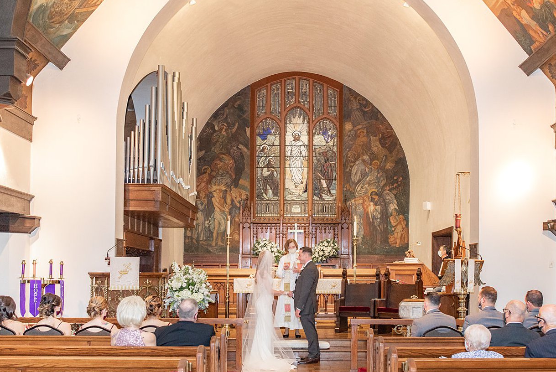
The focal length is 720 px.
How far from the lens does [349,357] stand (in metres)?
9.89

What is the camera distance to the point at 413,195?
17.9 m

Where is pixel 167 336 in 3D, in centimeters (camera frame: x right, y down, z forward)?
(-95, 130, 631)

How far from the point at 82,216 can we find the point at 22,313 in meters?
1.45

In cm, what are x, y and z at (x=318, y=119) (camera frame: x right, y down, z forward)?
(104, -174, 1871)

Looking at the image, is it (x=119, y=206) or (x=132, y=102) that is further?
(x=132, y=102)

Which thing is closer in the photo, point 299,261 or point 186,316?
point 186,316

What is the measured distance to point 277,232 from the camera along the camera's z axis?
59.7 feet

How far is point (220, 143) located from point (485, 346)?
1373 cm

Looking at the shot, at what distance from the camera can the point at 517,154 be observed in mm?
9875

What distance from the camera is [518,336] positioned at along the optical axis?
6.03 m

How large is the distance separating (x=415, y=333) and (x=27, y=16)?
4644mm

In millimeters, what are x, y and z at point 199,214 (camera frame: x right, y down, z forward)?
(-2006, 724, 18445)

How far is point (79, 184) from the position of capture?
972cm

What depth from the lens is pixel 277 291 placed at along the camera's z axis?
396 inches

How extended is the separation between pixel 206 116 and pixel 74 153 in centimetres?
840

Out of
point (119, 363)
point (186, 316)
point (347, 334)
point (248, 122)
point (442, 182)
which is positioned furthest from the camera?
point (248, 122)

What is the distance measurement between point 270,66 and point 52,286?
9974mm

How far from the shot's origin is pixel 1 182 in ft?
29.2

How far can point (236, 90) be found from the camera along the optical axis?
1836 cm

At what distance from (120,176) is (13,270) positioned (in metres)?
1.82

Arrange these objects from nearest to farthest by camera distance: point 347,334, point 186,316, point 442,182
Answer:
point 186,316 < point 347,334 < point 442,182

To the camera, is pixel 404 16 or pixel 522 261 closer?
pixel 522 261
